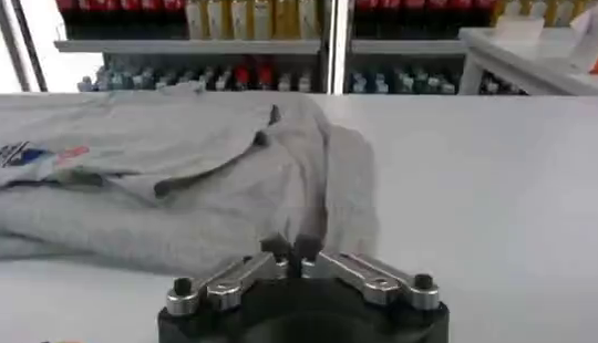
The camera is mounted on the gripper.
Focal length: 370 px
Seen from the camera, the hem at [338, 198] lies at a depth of 27.1 cm.
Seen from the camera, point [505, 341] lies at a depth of 18.0 cm.
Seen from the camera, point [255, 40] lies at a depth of 118.0 cm.
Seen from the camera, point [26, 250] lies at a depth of 22.2 cm.
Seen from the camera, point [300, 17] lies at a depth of 114.8 cm.
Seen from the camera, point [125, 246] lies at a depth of 22.2 cm.
